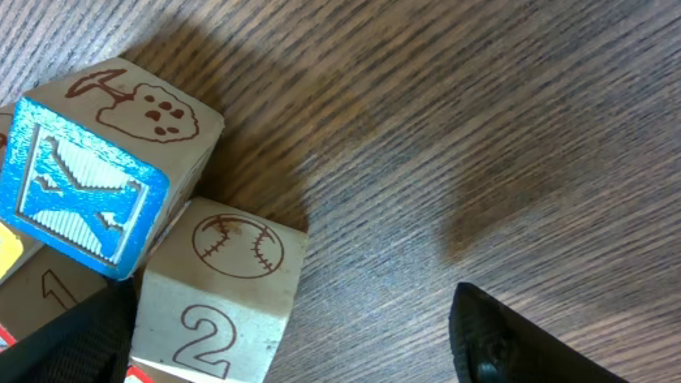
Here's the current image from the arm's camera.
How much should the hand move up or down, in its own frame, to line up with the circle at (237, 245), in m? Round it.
0.01m up
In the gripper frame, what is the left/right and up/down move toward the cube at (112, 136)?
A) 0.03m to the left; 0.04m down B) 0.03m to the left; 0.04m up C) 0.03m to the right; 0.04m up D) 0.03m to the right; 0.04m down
B
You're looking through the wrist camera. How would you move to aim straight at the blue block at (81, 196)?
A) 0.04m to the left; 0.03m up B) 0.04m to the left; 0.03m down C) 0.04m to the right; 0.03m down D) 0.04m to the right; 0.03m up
A
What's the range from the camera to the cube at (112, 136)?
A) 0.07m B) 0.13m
A
